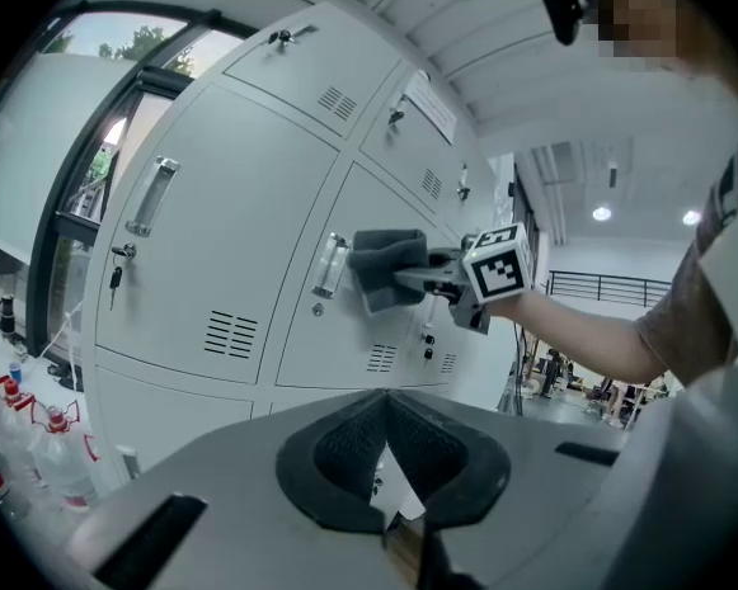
d(the spot at 509,190, the cloth @ 386,265):
2.76 meters
range to the cloth @ 386,265:
0.29 meters
estimated depth of the handle @ 330,265:
0.32 meters
range to the spot at 483,168:
0.60 meters
